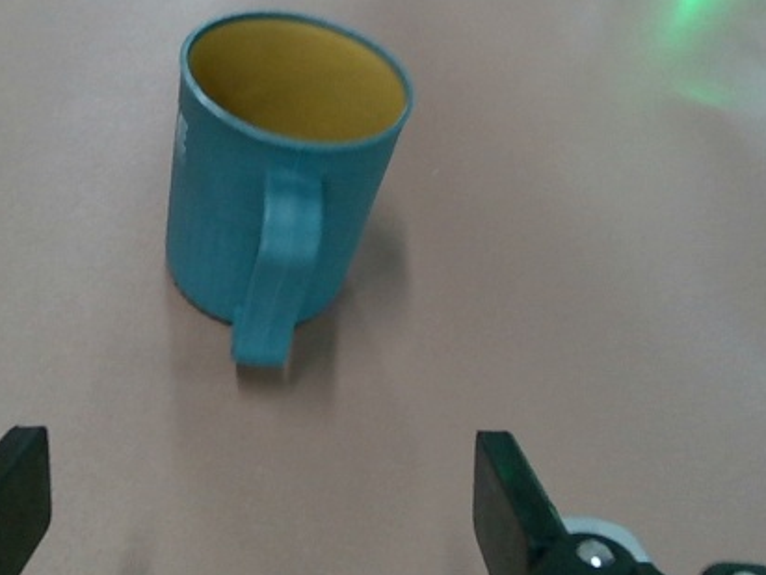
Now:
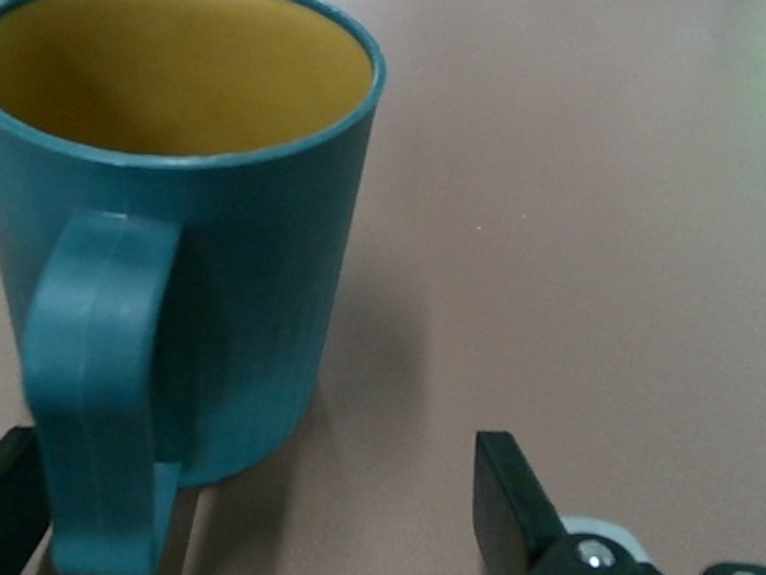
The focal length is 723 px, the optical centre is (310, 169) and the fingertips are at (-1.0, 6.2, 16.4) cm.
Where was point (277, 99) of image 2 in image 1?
[346, 103]
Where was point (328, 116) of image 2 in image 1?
[383, 121]
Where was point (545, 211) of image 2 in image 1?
[481, 162]
